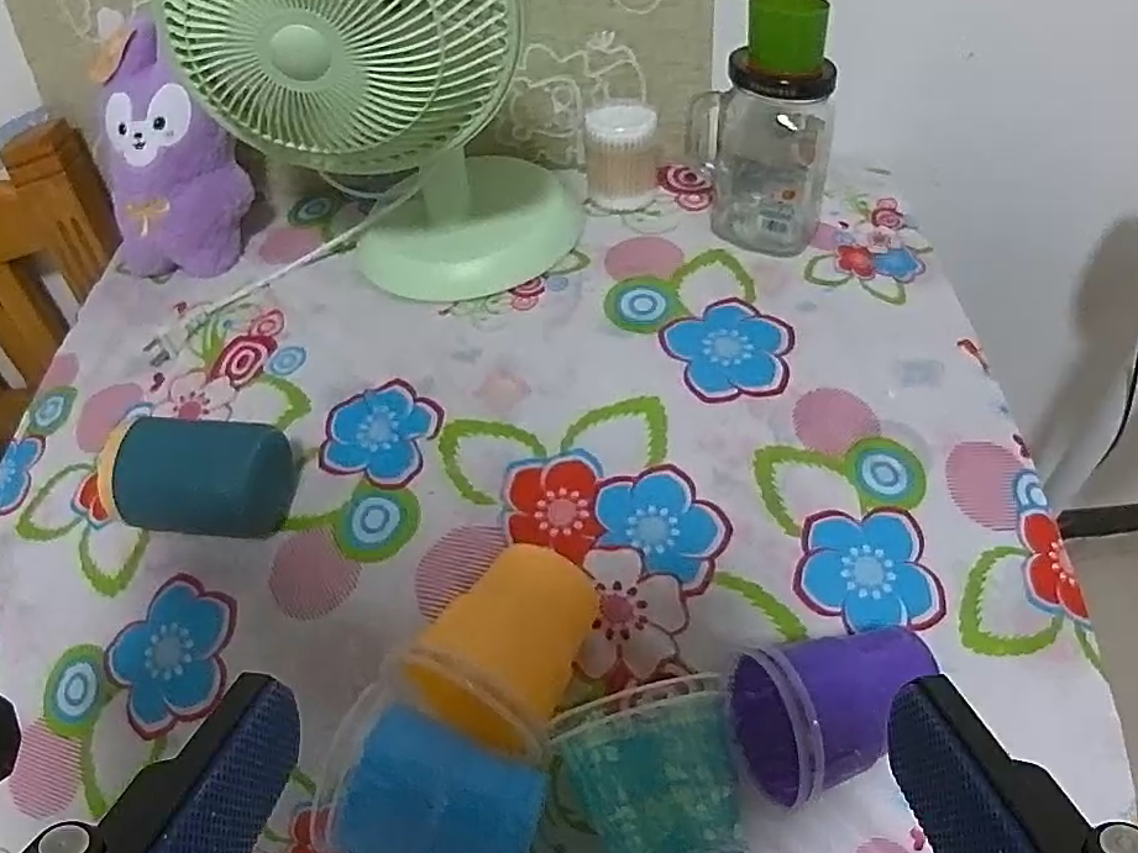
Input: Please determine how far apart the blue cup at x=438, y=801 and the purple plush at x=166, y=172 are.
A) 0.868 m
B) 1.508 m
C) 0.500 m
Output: C
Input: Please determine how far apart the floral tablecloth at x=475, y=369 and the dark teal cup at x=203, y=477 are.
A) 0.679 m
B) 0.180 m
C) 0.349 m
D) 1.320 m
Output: B
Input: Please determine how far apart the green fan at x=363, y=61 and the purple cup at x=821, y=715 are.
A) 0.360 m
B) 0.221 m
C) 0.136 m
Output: A
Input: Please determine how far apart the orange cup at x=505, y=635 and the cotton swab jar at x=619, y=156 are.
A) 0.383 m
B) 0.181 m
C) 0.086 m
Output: A
